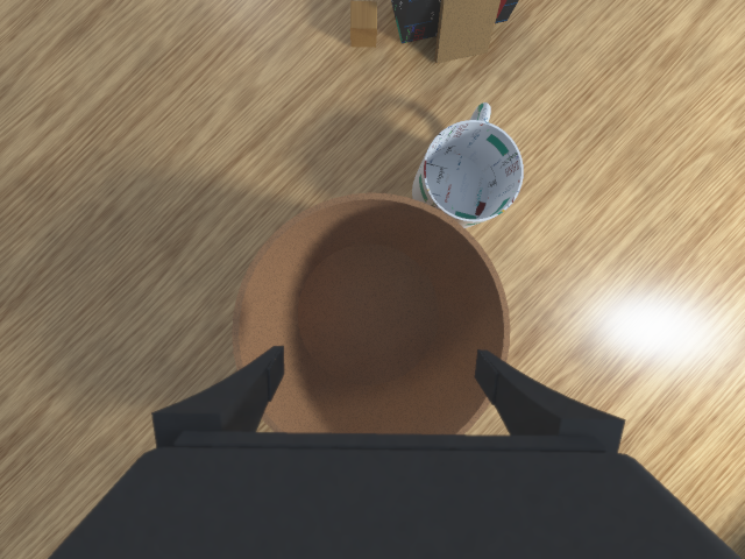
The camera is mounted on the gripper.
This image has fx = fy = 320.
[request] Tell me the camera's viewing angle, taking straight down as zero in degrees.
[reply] About 2°
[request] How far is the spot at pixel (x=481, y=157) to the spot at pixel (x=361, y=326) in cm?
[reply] About 20.7 centimetres
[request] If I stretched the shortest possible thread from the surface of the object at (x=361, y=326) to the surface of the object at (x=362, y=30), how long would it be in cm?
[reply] About 18.4 centimetres
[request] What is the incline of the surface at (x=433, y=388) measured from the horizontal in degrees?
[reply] About 77°
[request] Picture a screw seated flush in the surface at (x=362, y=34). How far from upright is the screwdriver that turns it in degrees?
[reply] About 89°
